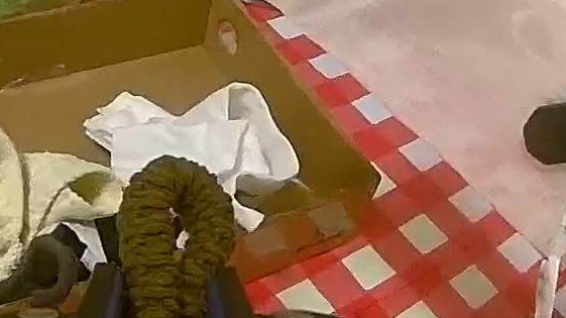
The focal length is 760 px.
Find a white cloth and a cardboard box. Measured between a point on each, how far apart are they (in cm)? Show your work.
White cloth: pixel (231, 136), depth: about 41.0 cm
Cardboard box: pixel (170, 45), depth: about 59.1 cm
Offset in the image plane: about 7.1 cm
Depth offset = 59.1 - 41.0 = 18.1 cm
Distance = sqrt(offset in the image plane^2 + depth offset^2) = sqrt(7.1^2 + 18.1^2) = 19.4 cm
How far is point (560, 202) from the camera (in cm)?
22.1
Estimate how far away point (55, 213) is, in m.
0.39
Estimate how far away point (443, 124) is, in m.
0.25
